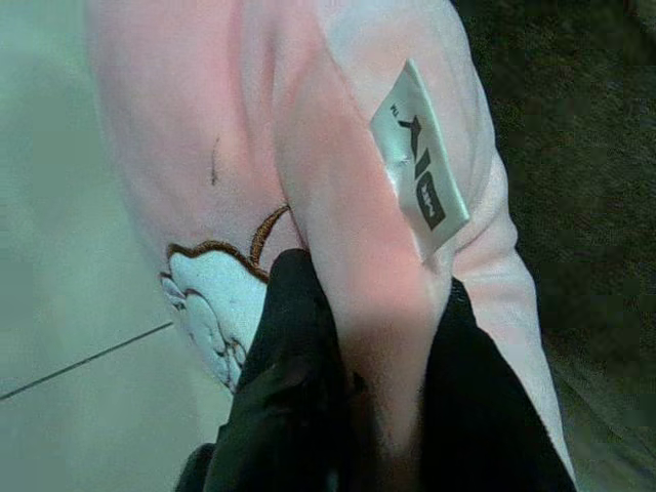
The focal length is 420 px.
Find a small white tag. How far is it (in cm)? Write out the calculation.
Position in the image: (404, 125)
Edge pixels: (391, 89), (446, 241)
Size in pixels = sqrt((446 - 391)^2 + (241 - 89)^2) = 162 px
Actual size ≈ 2.4 cm
Distance from the camera = focal length * actual size / size in pixels = 420 * 2.4 / 162 = 6.2 cm
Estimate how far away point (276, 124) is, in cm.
8.2
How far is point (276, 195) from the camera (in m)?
0.092
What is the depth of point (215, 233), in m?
0.108
